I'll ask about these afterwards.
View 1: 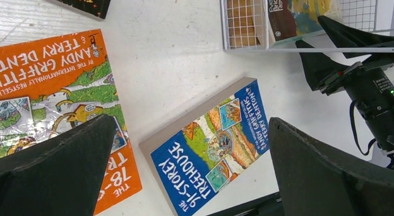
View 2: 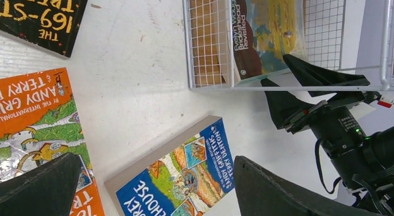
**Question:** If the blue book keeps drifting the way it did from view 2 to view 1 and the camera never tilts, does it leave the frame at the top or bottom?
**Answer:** top

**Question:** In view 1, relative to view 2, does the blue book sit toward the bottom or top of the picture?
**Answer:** top

